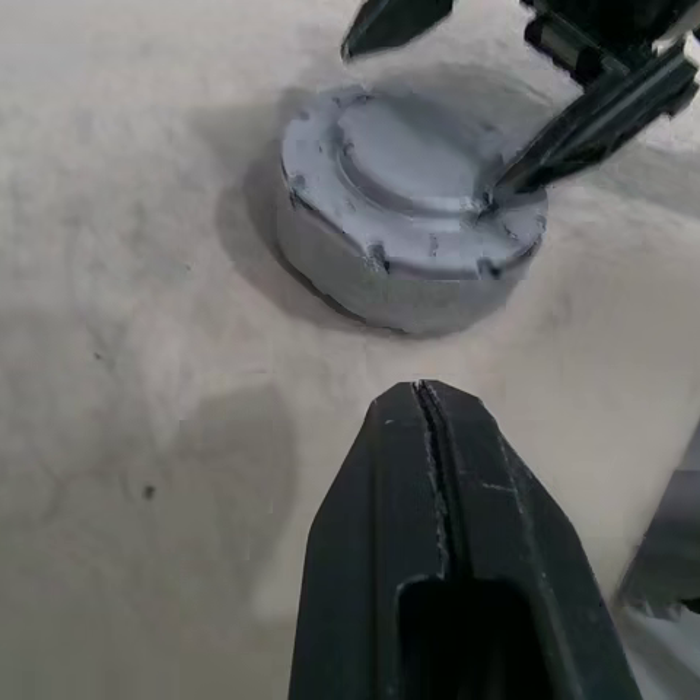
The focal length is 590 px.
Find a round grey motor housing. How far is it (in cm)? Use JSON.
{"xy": [387, 225], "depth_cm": 17.5}
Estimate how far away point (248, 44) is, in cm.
28.8
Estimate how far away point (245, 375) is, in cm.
17.2
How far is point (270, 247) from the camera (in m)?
0.21
